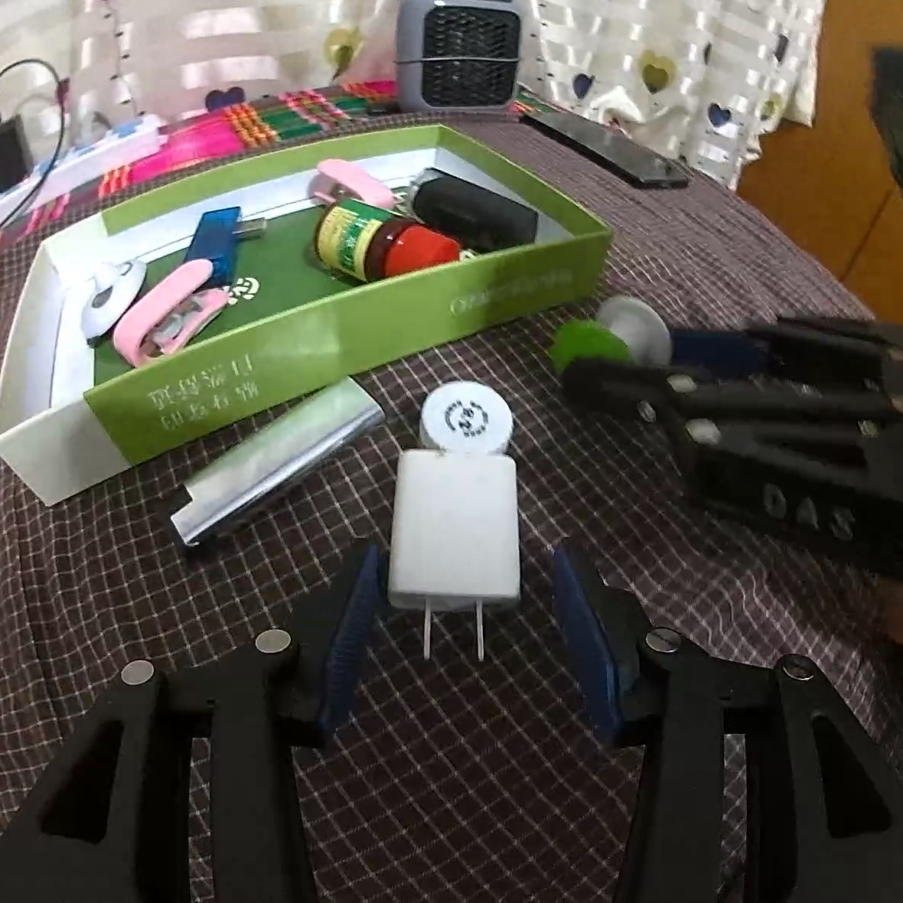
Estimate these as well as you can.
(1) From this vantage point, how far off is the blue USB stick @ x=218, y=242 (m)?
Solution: 0.179 m.
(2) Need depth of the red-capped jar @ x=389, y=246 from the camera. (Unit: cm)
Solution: 16.3 cm.
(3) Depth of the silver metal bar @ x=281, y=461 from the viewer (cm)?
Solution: 12.8 cm.
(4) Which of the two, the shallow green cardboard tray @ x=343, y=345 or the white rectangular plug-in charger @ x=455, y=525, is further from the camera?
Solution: The shallow green cardboard tray.
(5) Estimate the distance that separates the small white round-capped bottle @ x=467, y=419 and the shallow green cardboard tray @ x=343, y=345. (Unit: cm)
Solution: 4.7 cm.
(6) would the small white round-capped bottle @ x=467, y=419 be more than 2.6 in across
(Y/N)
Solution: N.
